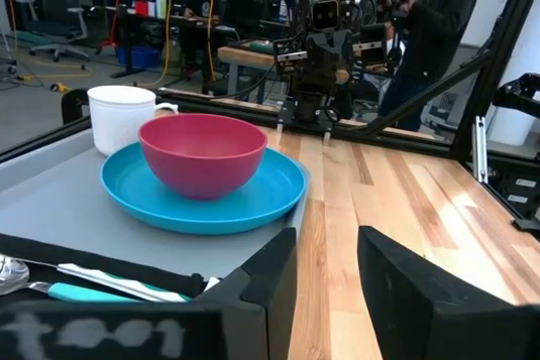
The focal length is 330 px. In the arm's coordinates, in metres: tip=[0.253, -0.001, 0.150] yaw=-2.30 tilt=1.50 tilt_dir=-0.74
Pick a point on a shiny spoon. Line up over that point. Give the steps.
Shiny spoon: at (1, 271)
Where the gripper would land: below the image
Offset right in the image ≈ -0.218 m
Offset up in the image ≈ 0.104 m
Image right, in the arm's axes = (cos(yaw), sin(yaw)) = (cos(-2.30), sin(-2.30)) = (-0.666, -0.746)
Image up, in the arm's axes = (-sin(yaw), cos(yaw)) = (0.746, -0.666)
Move = offset right · image right + offset up · image up = -0.218 · (-0.666, -0.746) + 0.104 · (0.746, -0.666) = (0.223, 0.093) m
Target = tip + move = (0.253, -0.001) + (0.223, 0.093) = (0.476, 0.092) m
Length of the move = √(0.223² + 0.093²) = 0.242 m
Lined up before the move (within 0.02 m)? 0.242 ≥ 0.02, so no
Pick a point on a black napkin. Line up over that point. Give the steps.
Black napkin: at (17, 247)
Where the gripper would land: below the image
Offset right in the image ≈ -0.226 m
Offset up in the image ≈ 0.130 m
Image right, in the arm's axes = (cos(yaw), sin(yaw)) = (cos(-2.30), sin(-2.30)) = (-0.666, -0.746)
Image up, in the arm's axes = (-sin(yaw), cos(yaw)) = (0.746, -0.666)
Move = offset right · image right + offset up · image up = -0.226 · (-0.666, -0.746) + 0.130 · (0.746, -0.666) = (0.247, 0.082) m
Target = tip + move = (0.253, -0.001) + (0.247, 0.082) = (0.500, 0.081) m
Length of the move = √(0.247² + 0.082²) = 0.260 m
Lined up before the move (within 0.02 m)? 0.260 ≥ 0.02, so no
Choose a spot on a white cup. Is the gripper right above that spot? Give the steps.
White cup: at (122, 104)
Where the gripper would land: below the image
Offset right in the image ≈ -0.241 m
Offset up in the image ≈ 0.341 m
Image right, in the arm's axes = (cos(yaw), sin(yaw)) = (cos(-2.30), sin(-2.30)) = (-0.666, -0.746)
Image up, in the arm's axes = (-sin(yaw), cos(yaw)) = (0.746, -0.666)
Move = offset right · image right + offset up · image up = -0.241 · (-0.666, -0.746) + 0.341 · (0.746, -0.666) = (0.415, -0.047) m
Target = tip + move = (0.253, -0.001) + (0.415, -0.047) = (0.668, -0.048) m
Length of the move = √(0.415² + (-0.047)²) = 0.418 m
Lined up (within 0.02 m)? 0.418 ≥ 0.02, so no
